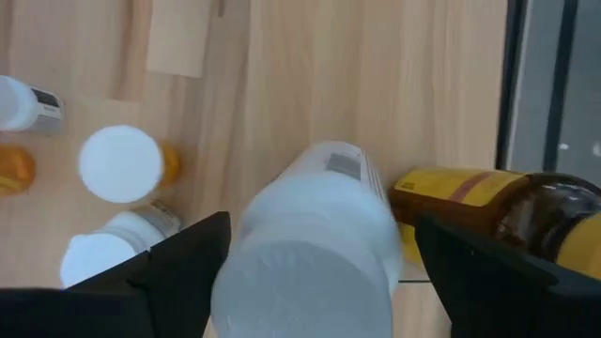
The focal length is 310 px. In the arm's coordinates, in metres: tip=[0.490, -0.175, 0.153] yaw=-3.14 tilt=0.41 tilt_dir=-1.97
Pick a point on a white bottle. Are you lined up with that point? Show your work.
White bottle: pixel (314, 253)
Spot straight below the gripper: (327, 223)
Gap right in the image ≈ -0.014 m
Gap up in the image ≈ -0.001 m
Image right, in the arm's axes = (cos(yaw), sin(yaw)) = (cos(-3.14), sin(-3.14)) = (-1.000, -0.002)
Image up, in the arm's axes = (-sin(yaw), cos(yaw)) = (0.002, -1.000)
Move = gap right * image right + gap up * image up = -0.014 * (-1.000, -0.002) + (-0.001) * (0.002, -1.000) = (0.014, 0.001) m
Goal = tip + move = (0.490, -0.175) + (0.014, 0.001) = (0.504, -0.174) m
Distance to move = sqrt(0.014^2 + 0.001^2) = 0.014 m
Lined up (within 0.02 m)? 0.014 < 0.02, so yes
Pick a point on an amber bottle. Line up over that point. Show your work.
Amber bottle: pixel (487, 203)
Spot straight below the gripper: (327, 223)
Gap right in the image ≈ 0.077 m
Gap up in the image ≈ 0.005 m
Image right, in the arm's axes = (cos(yaw), sin(yaw)) = (cos(-3.14), sin(-3.14)) = (-1.000, -0.002)
Image up, in the arm's axes = (-sin(yaw), cos(yaw)) = (0.002, -1.000)
Move = gap right * image right + gap up * image up = 0.077 * (-1.000, -0.002) + 0.005 * (0.002, -1.000) = (-0.077, -0.005) m
Goal = tip + move = (0.490, -0.175) + (-0.077, -0.005) = (0.413, -0.180) m
Distance to move = sqrt((-0.077)^2 + (-0.005)^2) = 0.077 m
Lined up already (within 0.02 m)? 0.077 >= 0.02, so no
